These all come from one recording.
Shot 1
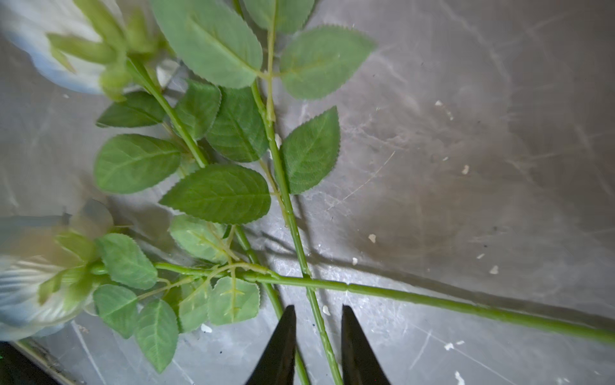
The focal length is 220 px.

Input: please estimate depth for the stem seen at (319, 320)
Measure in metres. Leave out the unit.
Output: 0.141
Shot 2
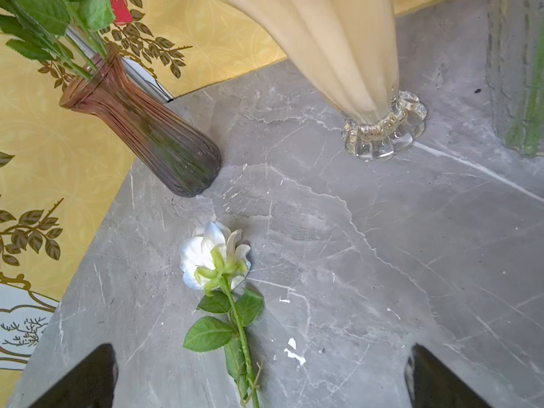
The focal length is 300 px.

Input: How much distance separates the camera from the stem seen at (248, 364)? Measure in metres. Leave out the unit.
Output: 0.285
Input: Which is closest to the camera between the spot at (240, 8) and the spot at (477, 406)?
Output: spot at (477, 406)
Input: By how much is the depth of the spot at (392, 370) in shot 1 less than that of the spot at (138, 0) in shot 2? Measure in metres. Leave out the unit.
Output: 0.413
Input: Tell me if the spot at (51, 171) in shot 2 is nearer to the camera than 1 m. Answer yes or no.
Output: yes
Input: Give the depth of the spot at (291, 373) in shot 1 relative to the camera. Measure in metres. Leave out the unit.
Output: 0.086
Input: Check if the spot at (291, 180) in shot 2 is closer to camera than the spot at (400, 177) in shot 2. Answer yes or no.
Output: no
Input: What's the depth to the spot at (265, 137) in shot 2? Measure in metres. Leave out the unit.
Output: 0.463
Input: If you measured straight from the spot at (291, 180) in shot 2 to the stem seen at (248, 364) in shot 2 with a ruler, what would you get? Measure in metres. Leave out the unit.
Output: 0.203
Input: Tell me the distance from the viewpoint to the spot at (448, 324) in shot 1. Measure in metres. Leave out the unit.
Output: 0.125
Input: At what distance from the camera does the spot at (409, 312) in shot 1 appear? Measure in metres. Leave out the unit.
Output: 0.130
